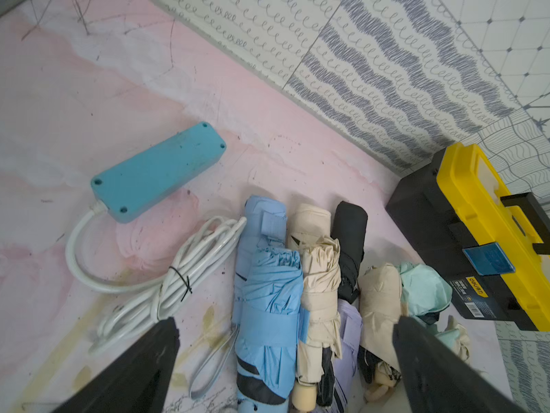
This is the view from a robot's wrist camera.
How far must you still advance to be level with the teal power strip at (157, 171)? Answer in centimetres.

19.4

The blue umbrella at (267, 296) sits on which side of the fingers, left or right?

left

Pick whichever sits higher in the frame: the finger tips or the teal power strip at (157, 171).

the teal power strip at (157, 171)

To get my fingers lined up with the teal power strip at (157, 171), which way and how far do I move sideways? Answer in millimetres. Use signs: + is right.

-150

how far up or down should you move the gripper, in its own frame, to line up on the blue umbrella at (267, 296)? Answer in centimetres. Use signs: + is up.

-10.5

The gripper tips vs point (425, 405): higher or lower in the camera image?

higher

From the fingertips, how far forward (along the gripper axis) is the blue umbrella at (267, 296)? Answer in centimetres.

11.1

